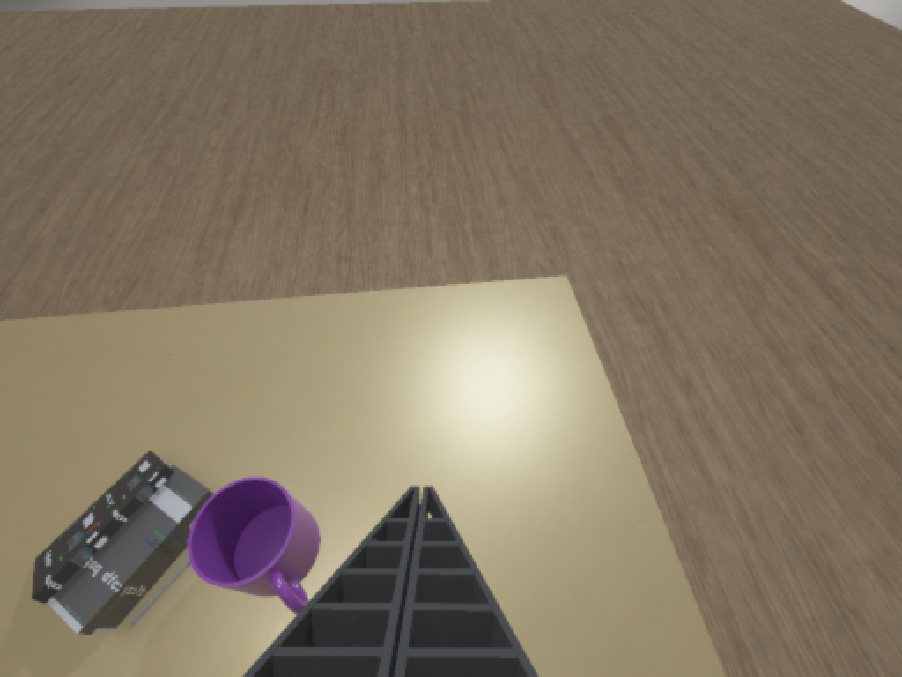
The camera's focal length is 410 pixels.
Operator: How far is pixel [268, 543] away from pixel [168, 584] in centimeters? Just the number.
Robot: 9.7
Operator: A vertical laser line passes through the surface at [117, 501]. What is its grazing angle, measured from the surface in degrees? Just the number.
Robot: 53
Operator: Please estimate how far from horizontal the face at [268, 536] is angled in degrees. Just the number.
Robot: 0
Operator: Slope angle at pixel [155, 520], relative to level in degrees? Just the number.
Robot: 0
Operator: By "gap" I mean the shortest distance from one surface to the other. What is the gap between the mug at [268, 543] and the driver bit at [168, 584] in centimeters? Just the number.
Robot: 3.8
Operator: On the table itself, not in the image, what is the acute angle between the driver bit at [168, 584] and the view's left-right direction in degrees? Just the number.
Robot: 56
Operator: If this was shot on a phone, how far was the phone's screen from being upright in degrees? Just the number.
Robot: 54
